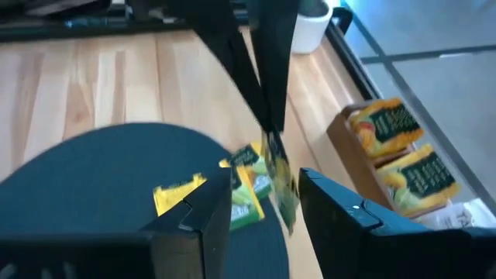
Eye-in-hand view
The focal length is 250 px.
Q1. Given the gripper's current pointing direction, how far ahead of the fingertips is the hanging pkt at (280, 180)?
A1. 16 millimeters

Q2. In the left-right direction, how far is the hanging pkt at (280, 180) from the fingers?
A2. 7 millimeters right

